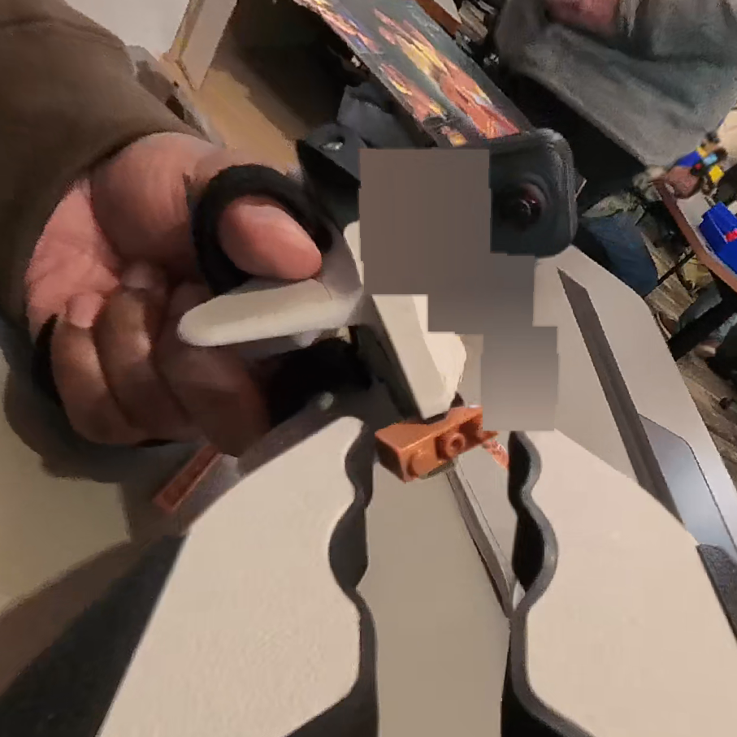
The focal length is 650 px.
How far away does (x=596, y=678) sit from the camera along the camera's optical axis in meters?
0.067

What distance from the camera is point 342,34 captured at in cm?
45.8

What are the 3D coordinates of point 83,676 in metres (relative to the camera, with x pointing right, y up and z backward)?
(-0.031, -0.035, -0.072)

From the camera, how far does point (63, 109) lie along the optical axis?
0.250m

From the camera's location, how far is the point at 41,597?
0.664 ft

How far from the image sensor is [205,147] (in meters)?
0.230

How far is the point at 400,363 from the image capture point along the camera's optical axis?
137 mm

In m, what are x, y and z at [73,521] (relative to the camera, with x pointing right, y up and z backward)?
(-0.095, -0.054, -0.224)

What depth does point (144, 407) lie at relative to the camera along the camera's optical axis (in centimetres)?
20.6

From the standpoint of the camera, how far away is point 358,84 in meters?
0.589

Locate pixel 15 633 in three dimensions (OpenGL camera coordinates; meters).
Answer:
(-0.100, -0.078, -0.191)

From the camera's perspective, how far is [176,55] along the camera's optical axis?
1.524 feet
